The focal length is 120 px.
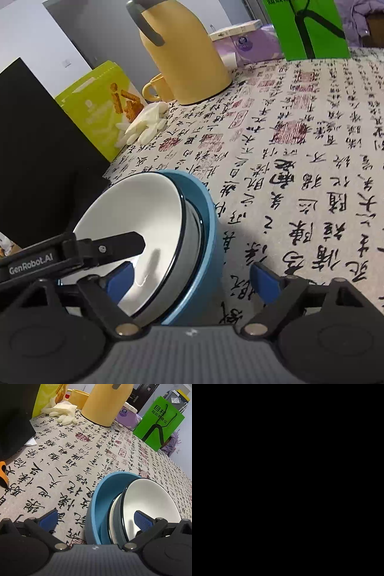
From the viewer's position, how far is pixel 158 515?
15.3cm

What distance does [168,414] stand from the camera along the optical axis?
0.466m

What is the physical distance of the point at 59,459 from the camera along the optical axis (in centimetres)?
22.5

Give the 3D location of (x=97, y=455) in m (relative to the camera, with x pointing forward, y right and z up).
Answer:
(0.295, 0.003, 0.062)

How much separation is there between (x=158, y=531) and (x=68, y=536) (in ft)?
0.383

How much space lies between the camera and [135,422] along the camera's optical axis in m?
0.578

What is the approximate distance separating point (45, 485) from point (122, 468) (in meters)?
0.200

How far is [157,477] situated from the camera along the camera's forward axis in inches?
15.44

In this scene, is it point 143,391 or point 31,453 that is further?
point 143,391

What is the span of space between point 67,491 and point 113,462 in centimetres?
16.6

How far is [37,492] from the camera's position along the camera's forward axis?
0.163 m

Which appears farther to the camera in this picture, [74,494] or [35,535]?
[74,494]

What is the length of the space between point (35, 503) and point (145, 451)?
1.645 ft

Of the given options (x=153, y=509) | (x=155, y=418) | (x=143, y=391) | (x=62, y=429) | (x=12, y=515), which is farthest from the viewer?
(x=143, y=391)

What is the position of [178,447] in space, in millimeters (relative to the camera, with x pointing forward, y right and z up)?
(1797, 1537, 624)

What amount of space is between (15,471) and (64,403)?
0.326m

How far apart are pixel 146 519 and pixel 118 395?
1.370 feet

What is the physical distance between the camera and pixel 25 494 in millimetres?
151

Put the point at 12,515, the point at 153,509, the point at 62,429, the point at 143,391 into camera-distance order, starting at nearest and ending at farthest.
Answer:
1. the point at 12,515
2. the point at 153,509
3. the point at 62,429
4. the point at 143,391

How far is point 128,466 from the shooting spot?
32.7cm

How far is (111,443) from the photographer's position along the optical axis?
0.381m

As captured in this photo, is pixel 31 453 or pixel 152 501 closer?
pixel 152 501

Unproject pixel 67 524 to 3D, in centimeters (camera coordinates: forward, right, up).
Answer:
(15.6, -3.9, -6.2)
